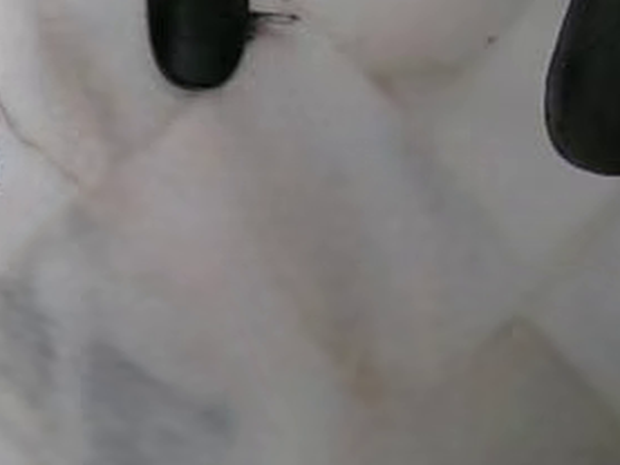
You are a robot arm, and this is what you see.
1. What's the camera depth reading for pixel [43, 52]?
A. 35 cm
B. 60 cm
B
2. How much distance separates the camera from pixel [7, 191]?
A. 95 cm
B. 61 cm
B
3. Guess how far pixel [502, 385] is from the lens.
A. 67 cm
B. 20 cm
C. 11 cm
D. 36 cm
A
4. Give the depth of pixel [153, 421] relative to the camera.
A. 39 cm
B. 63 cm
B
5. Where along the depth axis is pixel [323, 358], counting from the camera?
A. 36 cm
B. 65 cm
C. 20 cm
D. 117 cm
B
6. Tell me how far it is between pixel [323, 358] and pixel [43, 52].
A. 59 cm
B. 29 cm
B
7. Camera distance of pixel [448, 97]?
A. 65 cm
B. 114 cm
A
8. What distance is there between pixel [612, 229] and pixel [7, 191]?
A. 43 cm
B. 128 cm
C. 74 cm
A
